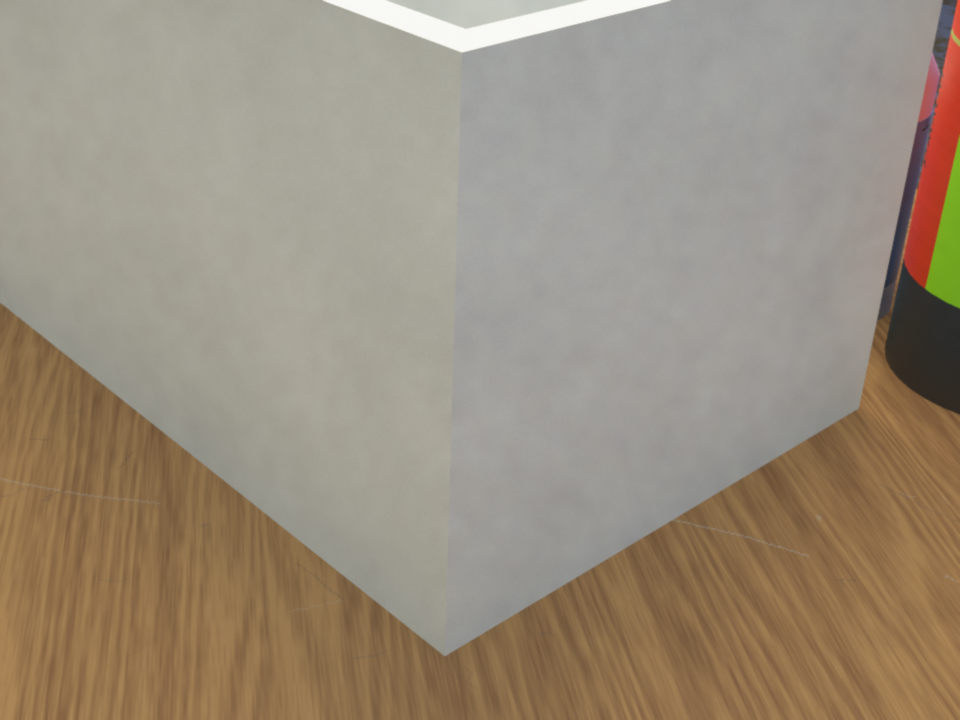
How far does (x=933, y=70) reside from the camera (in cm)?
50.9

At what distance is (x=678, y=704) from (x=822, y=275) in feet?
0.496

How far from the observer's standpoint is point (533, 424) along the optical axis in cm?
36.1

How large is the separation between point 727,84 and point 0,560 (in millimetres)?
250

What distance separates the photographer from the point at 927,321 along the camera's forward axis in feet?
1.615

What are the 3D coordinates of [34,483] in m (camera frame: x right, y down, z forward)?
(-0.143, 0.040, 0.438)

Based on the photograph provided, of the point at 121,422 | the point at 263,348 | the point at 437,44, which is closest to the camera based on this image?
the point at 437,44

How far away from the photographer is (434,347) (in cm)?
33.2

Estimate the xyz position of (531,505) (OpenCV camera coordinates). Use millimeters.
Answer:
(14, 40, 375)

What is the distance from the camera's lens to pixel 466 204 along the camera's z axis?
12.17 inches

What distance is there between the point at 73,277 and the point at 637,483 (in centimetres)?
21.3

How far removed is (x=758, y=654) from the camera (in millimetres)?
380

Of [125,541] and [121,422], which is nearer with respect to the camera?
[125,541]

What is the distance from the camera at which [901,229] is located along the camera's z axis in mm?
536

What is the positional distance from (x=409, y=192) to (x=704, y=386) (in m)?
0.135

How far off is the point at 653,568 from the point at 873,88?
0.523ft

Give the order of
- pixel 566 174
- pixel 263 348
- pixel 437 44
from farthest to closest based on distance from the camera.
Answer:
pixel 263 348, pixel 566 174, pixel 437 44

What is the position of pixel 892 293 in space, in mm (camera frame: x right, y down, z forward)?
(168, -27, 556)

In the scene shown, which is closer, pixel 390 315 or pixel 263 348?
pixel 390 315

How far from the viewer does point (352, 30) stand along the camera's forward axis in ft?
1.034

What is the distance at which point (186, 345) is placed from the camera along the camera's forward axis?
0.431 m

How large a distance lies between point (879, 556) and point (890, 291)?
0.539 ft
